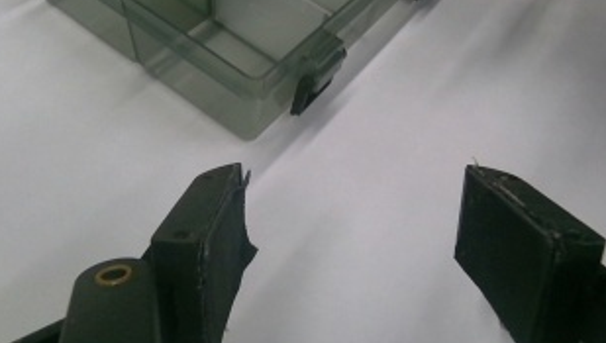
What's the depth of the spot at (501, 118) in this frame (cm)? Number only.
22.0

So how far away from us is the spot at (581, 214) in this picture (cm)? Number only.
19.8

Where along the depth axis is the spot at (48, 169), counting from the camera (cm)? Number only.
16.6

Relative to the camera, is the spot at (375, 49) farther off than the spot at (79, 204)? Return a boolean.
True

